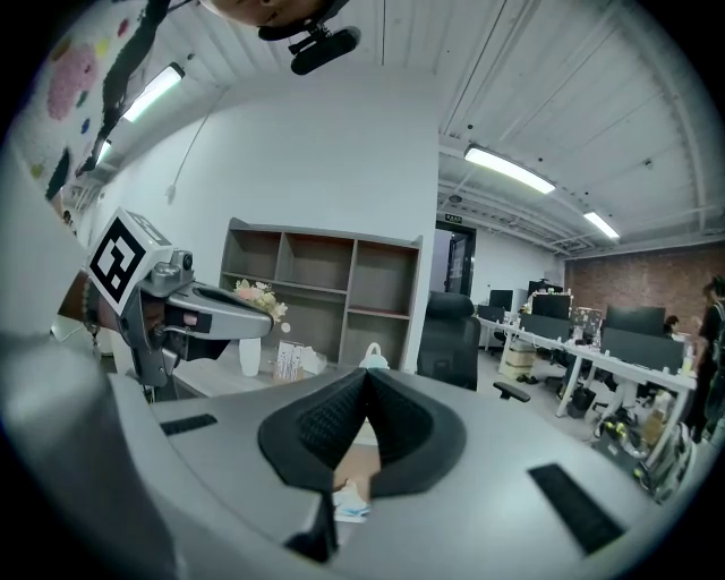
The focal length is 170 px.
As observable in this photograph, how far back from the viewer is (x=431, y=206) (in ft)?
2.518

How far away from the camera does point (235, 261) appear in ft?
2.410

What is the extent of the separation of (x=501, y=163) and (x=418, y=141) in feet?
3.896

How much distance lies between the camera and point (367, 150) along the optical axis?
2.503 ft

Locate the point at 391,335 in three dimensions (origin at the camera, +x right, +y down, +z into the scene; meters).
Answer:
(0.113, 0.230, 0.774)

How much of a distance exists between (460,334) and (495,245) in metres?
3.636

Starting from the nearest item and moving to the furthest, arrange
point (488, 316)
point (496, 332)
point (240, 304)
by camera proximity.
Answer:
point (240, 304) → point (488, 316) → point (496, 332)

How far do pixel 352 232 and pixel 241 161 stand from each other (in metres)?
0.871

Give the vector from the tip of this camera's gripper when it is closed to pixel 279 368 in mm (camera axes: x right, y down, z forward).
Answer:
(-305, 239, 427)

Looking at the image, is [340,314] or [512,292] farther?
[512,292]

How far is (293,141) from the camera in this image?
2.499 feet

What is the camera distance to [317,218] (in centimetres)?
77.1

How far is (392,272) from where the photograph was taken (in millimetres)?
770

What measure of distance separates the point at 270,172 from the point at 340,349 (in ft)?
3.231

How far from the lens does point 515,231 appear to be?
10.116 ft

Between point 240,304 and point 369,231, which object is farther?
point 369,231

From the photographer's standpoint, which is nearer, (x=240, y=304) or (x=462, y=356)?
(x=240, y=304)

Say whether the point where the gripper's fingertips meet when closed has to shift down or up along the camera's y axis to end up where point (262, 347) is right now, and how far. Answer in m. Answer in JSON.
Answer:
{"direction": "down", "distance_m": 0.246}

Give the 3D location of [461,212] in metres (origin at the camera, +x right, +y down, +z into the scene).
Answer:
(1.983, -1.561, 3.162)

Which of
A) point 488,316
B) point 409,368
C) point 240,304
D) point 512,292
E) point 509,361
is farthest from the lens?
point 488,316

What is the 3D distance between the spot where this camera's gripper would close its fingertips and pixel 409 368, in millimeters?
755

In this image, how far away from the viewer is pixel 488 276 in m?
3.447

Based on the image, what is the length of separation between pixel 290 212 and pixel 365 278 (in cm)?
50.0

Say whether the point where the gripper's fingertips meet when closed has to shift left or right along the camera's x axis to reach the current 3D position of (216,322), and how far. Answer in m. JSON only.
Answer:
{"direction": "left", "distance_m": 0.125}

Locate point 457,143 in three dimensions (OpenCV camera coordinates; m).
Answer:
(1.043, -1.665, 1.498)

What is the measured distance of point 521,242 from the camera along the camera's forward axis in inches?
132.59

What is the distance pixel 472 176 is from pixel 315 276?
2.726 m
